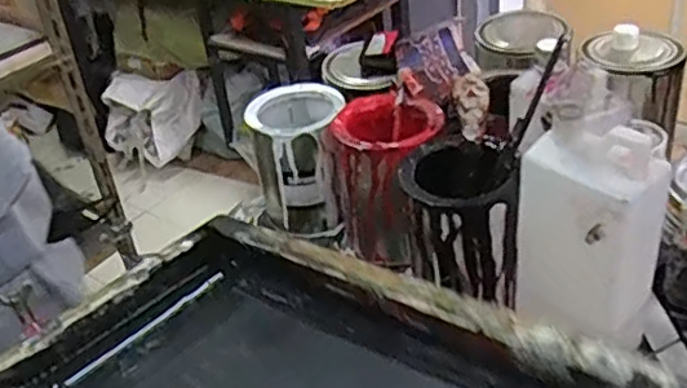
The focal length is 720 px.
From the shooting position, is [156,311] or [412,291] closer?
[412,291]

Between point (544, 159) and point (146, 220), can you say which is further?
point (146, 220)

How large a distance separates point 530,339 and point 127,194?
2.39 m

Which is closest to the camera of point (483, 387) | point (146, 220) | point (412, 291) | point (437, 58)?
point (483, 387)

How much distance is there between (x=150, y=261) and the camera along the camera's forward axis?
744 millimetres

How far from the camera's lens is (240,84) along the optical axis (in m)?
2.47

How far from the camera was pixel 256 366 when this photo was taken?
0.61 meters

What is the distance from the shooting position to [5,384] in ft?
2.14

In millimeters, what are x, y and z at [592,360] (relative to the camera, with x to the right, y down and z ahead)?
(163, 109, 472)

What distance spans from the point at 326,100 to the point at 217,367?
344 mm

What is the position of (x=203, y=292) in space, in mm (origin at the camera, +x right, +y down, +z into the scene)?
(-152, 107, 782)

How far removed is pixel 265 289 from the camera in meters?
0.72

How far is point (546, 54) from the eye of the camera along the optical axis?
24.39 inches

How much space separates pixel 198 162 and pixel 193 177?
0.07m

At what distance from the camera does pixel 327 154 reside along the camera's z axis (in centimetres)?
77.5

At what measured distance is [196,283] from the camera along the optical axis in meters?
0.75

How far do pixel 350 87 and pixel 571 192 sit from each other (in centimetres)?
37.2

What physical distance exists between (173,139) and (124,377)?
2.06 metres

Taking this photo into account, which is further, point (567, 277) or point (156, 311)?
point (156, 311)

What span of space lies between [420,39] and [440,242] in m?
0.28

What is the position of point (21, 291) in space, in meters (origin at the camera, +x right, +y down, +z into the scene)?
(-0.312, 0.094, 0.696)

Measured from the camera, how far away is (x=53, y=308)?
874 millimetres

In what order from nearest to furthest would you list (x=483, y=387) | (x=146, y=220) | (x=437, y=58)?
(x=483, y=387)
(x=437, y=58)
(x=146, y=220)
